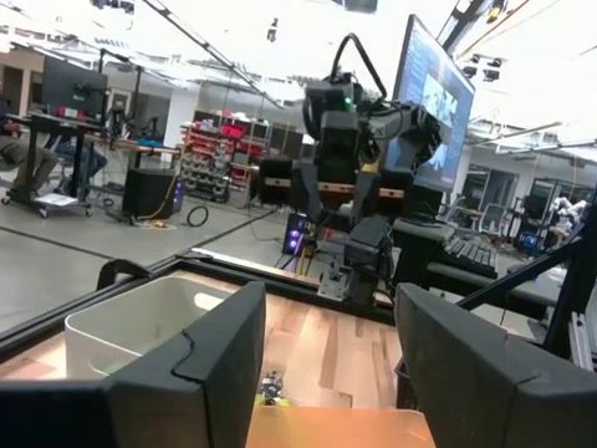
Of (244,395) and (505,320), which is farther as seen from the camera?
(505,320)

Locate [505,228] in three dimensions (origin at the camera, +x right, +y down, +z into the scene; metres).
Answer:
(2.272, 0.048, 4.415)

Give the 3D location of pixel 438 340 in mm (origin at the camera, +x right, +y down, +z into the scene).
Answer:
(28, 23, 80)

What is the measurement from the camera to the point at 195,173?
187.22 inches

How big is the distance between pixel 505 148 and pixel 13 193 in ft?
16.71

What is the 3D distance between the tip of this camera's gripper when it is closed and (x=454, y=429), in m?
0.04

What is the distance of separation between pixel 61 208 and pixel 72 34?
2438mm

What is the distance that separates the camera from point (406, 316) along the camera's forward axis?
0.318 ft

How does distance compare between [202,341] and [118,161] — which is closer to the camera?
[202,341]

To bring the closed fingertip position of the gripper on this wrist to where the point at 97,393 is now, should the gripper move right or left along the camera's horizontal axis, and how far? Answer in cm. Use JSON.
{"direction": "left", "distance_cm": 2.7}

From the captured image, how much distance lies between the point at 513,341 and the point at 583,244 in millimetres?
811

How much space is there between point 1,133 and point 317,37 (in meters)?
3.40

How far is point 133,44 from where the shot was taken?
4.93 m

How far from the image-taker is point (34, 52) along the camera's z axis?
15.918ft

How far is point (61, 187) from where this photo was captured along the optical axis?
13.516ft

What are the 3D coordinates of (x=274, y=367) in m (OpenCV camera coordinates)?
(-0.032, 0.187, 0.520)

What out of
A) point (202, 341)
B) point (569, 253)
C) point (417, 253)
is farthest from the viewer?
point (417, 253)

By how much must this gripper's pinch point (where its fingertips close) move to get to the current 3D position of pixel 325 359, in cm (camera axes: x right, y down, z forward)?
(2.9, 17.4, 46.5)

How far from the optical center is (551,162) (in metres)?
4.39

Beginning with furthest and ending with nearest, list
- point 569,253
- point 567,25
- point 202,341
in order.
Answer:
1. point 567,25
2. point 569,253
3. point 202,341

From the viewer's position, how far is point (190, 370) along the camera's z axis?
6.1 centimetres

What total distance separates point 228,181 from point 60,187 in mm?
1764

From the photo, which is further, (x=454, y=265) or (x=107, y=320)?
(x=454, y=265)

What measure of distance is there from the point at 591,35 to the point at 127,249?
15.361 ft

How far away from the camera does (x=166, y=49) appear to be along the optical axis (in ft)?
16.19

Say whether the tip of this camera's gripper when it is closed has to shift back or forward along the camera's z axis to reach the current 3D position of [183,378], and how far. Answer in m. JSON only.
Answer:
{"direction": "back", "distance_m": 0.051}

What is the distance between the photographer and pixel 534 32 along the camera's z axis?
13.387 feet
